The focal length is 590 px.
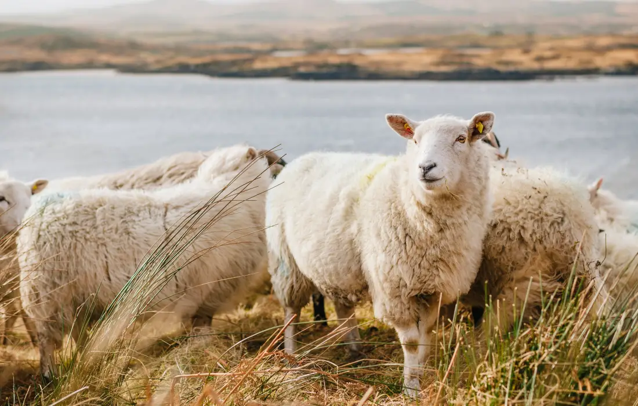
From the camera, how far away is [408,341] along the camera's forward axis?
3.43 metres

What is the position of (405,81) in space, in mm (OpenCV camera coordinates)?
(2166, -3056, 14766)

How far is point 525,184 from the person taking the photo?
146 inches

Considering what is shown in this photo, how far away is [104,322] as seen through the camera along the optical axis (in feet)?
9.06

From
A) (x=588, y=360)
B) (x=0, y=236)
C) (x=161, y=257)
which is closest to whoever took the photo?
(x=588, y=360)

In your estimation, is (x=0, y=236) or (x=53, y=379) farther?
(x=0, y=236)

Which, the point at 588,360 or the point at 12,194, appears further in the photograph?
the point at 12,194

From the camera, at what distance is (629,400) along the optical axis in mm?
2119

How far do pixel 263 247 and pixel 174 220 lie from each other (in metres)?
0.85

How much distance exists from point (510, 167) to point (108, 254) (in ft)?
9.63

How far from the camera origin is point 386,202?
3.50m

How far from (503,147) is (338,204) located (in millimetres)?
11489

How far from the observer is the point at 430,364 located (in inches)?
149

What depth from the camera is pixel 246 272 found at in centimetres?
481

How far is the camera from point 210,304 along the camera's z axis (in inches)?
184

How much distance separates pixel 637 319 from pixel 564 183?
156 centimetres

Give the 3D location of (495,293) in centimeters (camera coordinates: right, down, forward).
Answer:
(110, 57, 366)

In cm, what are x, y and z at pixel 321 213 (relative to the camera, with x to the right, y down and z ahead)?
(2, 7, 384)

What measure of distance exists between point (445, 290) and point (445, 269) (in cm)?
13

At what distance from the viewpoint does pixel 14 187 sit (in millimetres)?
4734

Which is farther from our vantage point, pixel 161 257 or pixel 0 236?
pixel 0 236

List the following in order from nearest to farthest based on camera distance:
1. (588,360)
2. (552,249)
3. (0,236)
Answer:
(588,360) → (552,249) → (0,236)

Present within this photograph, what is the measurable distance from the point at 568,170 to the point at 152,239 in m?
2.96
